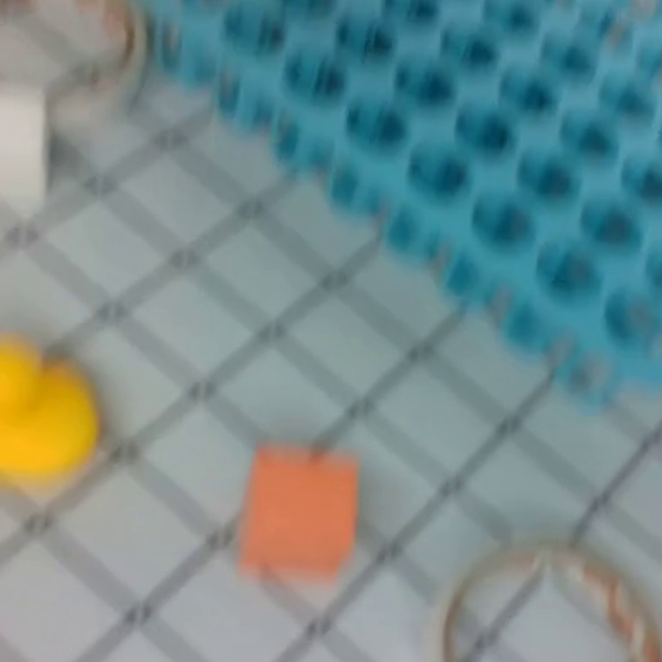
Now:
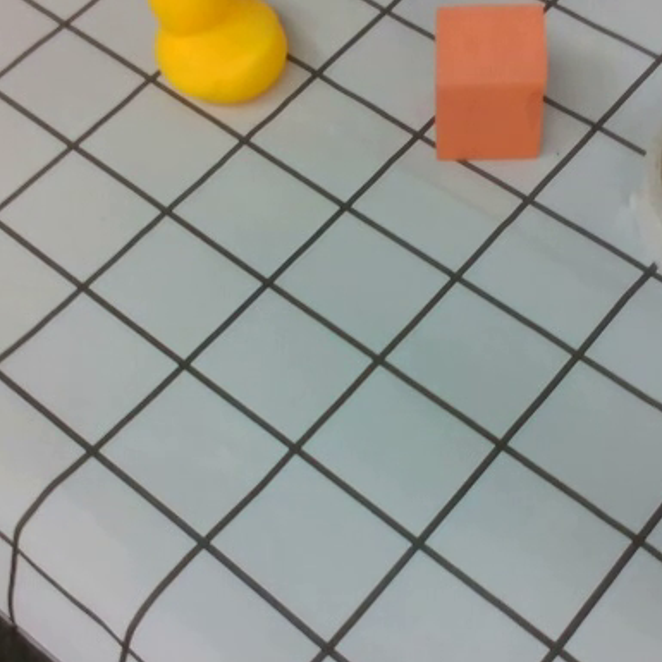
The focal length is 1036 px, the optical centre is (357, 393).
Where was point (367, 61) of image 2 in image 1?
[180, 445]
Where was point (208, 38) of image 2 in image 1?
[17, 431]
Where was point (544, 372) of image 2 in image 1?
out of view
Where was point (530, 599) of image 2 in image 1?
out of view
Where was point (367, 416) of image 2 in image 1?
out of view
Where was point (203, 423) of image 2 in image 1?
out of view
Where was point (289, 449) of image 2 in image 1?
out of view
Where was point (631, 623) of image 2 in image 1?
out of view
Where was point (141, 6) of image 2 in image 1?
out of view
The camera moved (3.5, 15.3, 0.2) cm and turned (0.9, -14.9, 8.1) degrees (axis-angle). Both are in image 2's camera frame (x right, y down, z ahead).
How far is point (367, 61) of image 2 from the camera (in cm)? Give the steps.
Same point in image 1: (180, 445)
Lens distortion: small
With the camera's turn undone = (180, 445) rotated by (-0.9, 14.9, -8.1) degrees = (461, 466)
Disparity in y = 466 - 61 = 405 px
Pixels from centre = 466 - 393 = 73 px
Depth = (focal length * move down - pixels from centre * move ahead) / disparity = (1036 * 15.3 - 73 * 0.2) / 405 = (15850.8 - 14.6) / 405 = 15836.2 / 405 = 39.1 cm
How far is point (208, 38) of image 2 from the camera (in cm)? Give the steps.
Same point in image 1: (17, 431)
Lens distortion: small
With the camera's turn undone = (17, 431) rotated by (-0.9, 14.9, -8.1) degrees = (306, 472)
Disparity in y = 472 - 38 = 434 px
Pixels from centre = 472 - 393 = 79 px
Depth = (focal length * move down - pixels from centre * move ahead) / disparity = (1036 * 15.3 - 79 * 0.2) / 434 = (15850.8 - 15.8) / 434 = 15835 / 434 = 36.5 cm
